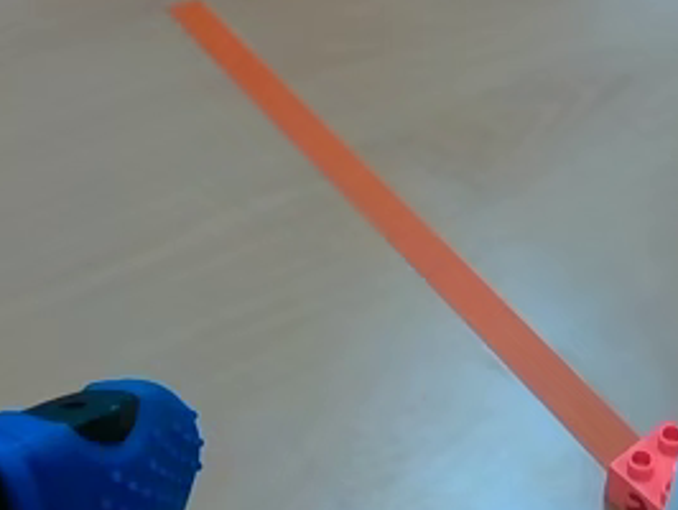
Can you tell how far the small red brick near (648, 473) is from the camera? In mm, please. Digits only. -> 317
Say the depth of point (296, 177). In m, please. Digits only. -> 0.454
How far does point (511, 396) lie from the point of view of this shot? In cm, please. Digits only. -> 36.2
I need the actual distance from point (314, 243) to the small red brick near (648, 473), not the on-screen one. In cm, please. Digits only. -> 17.3
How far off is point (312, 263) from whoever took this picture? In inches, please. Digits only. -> 16.5
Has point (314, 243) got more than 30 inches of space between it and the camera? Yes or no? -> no
